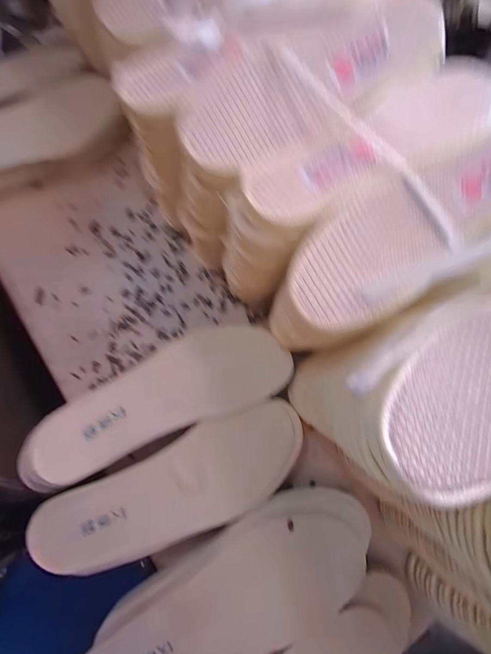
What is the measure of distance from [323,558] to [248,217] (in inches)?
11.51

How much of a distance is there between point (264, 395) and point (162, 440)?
106 mm

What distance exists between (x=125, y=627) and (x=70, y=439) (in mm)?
160

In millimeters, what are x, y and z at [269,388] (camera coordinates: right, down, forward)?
(24, 61, 294)

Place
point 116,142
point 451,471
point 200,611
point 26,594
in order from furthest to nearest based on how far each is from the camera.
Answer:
1. point 116,142
2. point 26,594
3. point 200,611
4. point 451,471

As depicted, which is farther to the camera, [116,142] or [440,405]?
[116,142]

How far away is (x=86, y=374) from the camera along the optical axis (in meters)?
0.33

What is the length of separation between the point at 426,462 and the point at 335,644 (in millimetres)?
234

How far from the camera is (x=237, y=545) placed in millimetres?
258

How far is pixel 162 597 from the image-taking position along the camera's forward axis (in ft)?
0.82

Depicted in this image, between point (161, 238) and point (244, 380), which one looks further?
point (161, 238)

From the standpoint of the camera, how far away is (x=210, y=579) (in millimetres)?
248

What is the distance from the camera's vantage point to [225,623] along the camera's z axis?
0.794 ft

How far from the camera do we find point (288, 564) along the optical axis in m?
0.25

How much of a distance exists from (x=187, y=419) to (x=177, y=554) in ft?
0.44

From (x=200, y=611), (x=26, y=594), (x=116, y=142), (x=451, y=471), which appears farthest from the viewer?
(x=116, y=142)

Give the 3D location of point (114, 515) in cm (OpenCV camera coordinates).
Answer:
(-11.9, 17.1, 26.7)

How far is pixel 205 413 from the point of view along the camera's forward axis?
28.5cm

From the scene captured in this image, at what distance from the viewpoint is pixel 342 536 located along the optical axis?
0.27 meters

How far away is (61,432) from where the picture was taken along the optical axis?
27.3cm

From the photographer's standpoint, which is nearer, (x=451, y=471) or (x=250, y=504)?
(x=451, y=471)

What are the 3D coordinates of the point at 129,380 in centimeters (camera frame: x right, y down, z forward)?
(-11.5, 5.3, 29.1)

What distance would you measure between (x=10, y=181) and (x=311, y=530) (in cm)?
51.4
